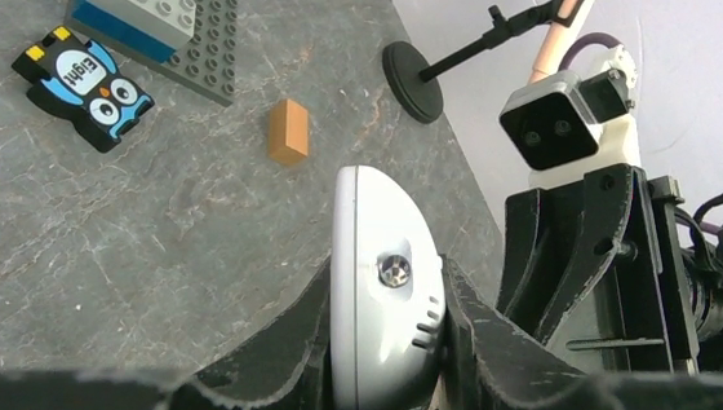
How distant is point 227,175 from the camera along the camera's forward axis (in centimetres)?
43.2

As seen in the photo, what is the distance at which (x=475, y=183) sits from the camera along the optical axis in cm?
78.7

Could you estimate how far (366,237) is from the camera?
0.101 m

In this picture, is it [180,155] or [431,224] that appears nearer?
[180,155]

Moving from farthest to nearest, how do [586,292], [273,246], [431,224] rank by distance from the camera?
[431,224] > [273,246] > [586,292]

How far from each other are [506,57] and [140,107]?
56.1cm

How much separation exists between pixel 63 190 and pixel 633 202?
0.306 metres

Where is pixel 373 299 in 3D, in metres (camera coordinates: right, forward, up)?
(0.002, 0.097, -0.016)

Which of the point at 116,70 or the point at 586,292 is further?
the point at 116,70

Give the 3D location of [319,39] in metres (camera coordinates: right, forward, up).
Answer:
(-0.044, 0.605, 0.179)

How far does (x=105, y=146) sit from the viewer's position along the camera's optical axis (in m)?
0.354

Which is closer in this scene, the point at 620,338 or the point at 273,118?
the point at 620,338

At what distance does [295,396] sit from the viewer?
0.063 m

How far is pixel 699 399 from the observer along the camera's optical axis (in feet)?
0.107

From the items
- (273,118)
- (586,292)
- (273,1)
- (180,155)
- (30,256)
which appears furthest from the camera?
(273,1)

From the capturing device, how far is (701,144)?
0.685 meters

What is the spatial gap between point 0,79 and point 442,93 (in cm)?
54.6

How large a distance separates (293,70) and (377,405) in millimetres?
486

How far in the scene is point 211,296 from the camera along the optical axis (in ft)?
1.252

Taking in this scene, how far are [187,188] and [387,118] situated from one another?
31.5 cm

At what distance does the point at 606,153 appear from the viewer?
0.881ft

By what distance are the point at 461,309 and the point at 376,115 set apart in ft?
1.817

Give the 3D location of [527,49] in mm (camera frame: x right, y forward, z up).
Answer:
(234, 765, 218)
